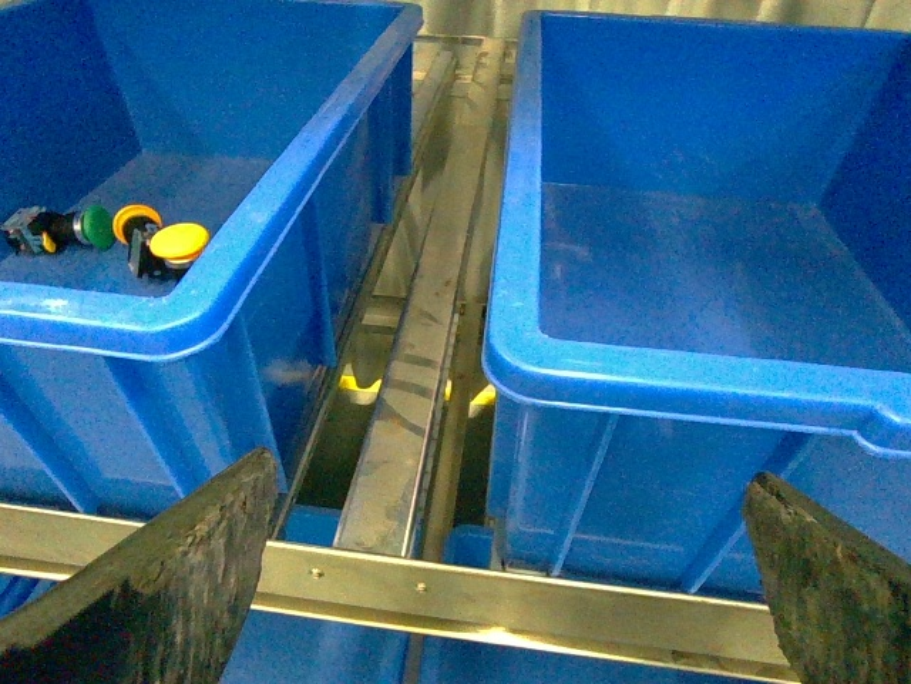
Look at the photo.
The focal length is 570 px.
the metal frame rail located at (412, 371) sideways correction (centimeters):
left: 3.7
the box located at (683, 379) horizontal offset from tool tip (centimeters):
right: 6.2
lateral and vertical end effector move to the crossbar located at (470, 599) (centimeters):
left: 0.1, down: 17.7
the yellow-capped button located at (178, 241) L/R of the fingertips:
left
